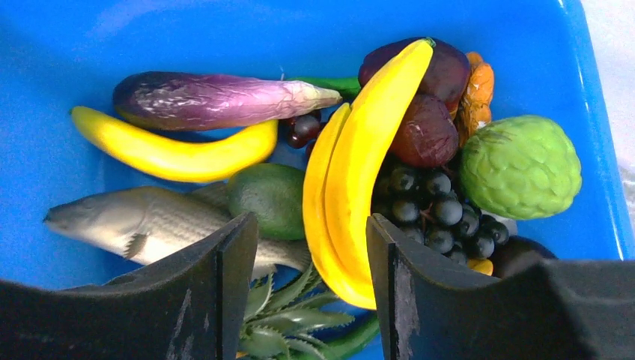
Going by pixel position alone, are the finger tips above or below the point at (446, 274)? above
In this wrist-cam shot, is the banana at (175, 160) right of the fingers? no
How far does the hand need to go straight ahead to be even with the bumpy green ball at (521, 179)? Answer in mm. around 45 mm
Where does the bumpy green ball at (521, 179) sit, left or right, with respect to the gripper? right
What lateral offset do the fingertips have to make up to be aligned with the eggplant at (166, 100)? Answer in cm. left 10.7 cm
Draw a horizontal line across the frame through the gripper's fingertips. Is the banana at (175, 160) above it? yes
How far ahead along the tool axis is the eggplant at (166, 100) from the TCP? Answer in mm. around 109 mm
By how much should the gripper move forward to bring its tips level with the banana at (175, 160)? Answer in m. around 0.085 m
